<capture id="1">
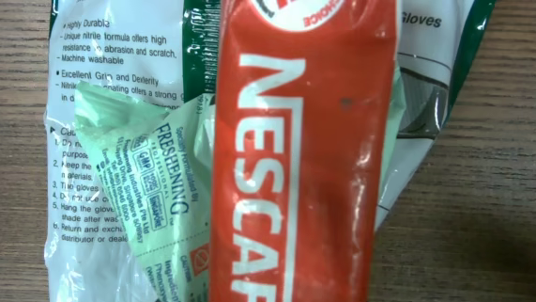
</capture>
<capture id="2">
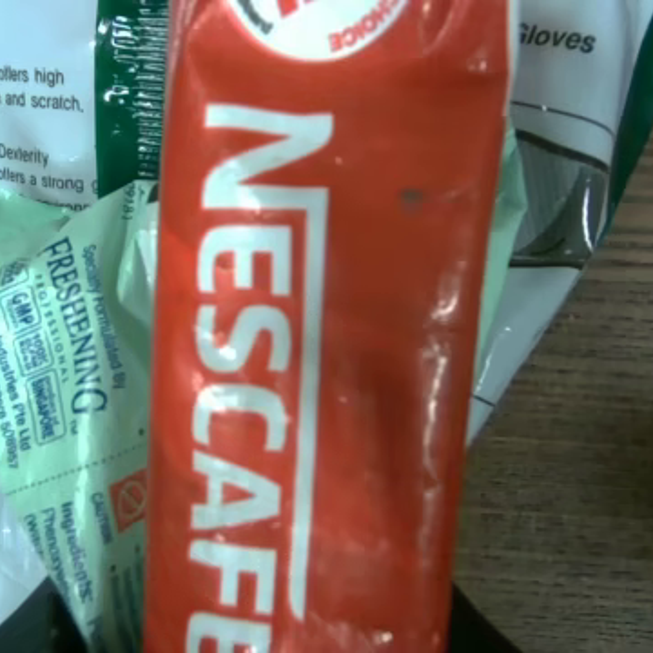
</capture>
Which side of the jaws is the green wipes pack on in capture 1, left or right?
left
